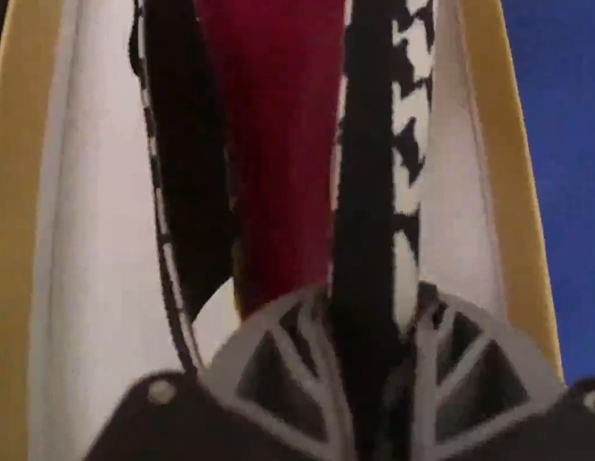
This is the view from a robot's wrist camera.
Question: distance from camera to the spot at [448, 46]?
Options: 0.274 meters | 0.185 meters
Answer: 0.185 meters

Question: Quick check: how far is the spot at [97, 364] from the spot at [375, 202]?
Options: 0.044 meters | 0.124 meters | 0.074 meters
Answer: 0.124 meters

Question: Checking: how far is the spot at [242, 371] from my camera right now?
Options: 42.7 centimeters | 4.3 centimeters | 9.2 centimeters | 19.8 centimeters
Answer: 9.2 centimeters

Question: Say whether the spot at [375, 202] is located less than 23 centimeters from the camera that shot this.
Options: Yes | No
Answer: Yes

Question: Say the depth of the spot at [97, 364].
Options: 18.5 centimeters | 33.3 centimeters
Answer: 18.5 centimeters

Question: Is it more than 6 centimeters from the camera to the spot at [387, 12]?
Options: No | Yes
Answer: Yes

